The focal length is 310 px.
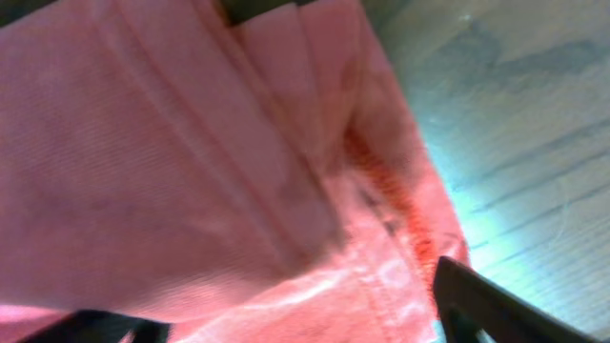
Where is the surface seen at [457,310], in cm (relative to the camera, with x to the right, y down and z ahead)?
(4.1, 3.7, 8.0)

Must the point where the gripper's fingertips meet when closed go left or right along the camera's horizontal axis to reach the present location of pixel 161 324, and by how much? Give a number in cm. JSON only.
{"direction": "left", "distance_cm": 3.8}

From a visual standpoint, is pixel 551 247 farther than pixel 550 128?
Yes

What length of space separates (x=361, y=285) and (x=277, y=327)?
43 millimetres

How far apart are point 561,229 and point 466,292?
76 mm

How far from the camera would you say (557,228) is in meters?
0.119

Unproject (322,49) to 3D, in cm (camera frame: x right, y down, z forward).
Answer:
(0.5, -2.8, 7.1)

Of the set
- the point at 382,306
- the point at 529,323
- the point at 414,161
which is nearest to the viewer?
the point at 529,323

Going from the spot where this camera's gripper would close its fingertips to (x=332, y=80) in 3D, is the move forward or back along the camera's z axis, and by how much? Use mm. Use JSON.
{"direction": "back", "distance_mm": 20}

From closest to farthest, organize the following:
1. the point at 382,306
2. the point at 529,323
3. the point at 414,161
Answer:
the point at 529,323
the point at 414,161
the point at 382,306

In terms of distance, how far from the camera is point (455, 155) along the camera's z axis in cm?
9.9

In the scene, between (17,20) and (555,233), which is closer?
(17,20)

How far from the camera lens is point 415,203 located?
9.8cm

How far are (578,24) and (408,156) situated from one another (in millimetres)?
55

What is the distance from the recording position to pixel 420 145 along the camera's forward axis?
0.093 meters

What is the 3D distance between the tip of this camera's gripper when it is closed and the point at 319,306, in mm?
33

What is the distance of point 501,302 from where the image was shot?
0.065 metres

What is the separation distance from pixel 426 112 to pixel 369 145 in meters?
0.020

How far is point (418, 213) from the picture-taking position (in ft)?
0.327

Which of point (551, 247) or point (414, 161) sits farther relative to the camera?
point (551, 247)

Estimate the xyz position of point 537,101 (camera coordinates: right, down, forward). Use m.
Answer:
(0.070, -0.021, 0.092)

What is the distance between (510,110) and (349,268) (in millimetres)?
72

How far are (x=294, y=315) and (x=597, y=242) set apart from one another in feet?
0.412

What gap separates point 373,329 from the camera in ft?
0.412

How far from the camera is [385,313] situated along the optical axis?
0.120 meters

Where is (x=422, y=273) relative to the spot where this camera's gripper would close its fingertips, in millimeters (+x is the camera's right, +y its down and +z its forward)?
(43, 2, 16)

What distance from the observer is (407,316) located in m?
0.120
